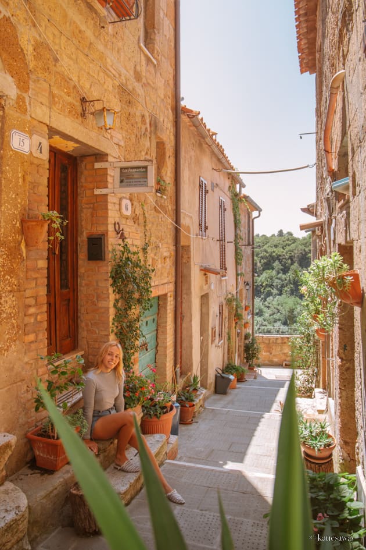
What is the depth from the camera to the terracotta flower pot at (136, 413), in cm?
508.2
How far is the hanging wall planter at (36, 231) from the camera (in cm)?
343.0
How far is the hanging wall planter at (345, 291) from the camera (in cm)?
350.2
